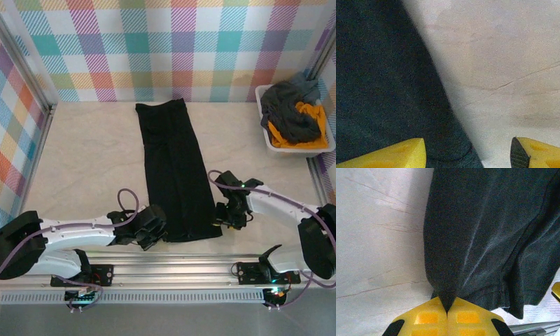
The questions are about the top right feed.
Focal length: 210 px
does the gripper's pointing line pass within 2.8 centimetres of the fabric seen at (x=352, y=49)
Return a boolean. false
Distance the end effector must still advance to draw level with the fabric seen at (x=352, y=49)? The fabric seen at (x=352, y=49): 0.029 metres.
